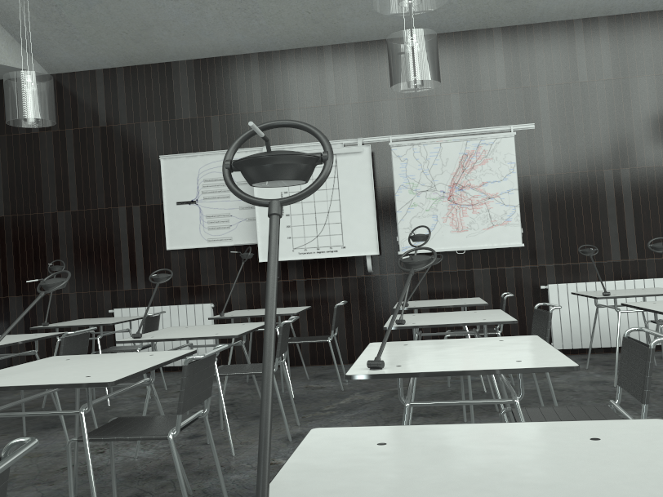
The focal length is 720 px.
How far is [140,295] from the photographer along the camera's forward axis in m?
7.56

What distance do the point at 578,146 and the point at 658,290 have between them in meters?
1.96

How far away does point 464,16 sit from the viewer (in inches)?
277

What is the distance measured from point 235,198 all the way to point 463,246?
235 cm

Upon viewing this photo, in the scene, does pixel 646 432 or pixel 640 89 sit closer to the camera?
pixel 646 432

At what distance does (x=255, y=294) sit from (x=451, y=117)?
2.66 meters

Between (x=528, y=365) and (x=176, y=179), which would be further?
(x=176, y=179)

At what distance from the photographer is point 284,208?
715 centimetres

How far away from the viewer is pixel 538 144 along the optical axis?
708 cm

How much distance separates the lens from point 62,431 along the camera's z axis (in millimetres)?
4850

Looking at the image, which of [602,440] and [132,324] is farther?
[132,324]

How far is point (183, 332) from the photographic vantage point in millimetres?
4319

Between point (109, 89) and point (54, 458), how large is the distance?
467 centimetres

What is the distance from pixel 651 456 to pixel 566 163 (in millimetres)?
6230

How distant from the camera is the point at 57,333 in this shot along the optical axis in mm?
4922

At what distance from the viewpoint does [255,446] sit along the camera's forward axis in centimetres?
411

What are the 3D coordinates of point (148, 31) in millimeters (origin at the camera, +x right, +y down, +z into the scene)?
(-1809, -2143, 7119)

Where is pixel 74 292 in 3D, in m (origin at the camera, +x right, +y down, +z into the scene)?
(-2.73, 0.47, 7.66)

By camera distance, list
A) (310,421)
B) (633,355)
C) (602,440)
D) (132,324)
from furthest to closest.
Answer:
(132,324) > (310,421) > (633,355) > (602,440)

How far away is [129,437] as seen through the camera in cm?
268

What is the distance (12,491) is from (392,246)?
4.47 meters

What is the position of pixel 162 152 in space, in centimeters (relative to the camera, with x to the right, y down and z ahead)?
(-177, -101, 758)

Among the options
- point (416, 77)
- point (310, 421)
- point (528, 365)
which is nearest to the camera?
point (528, 365)
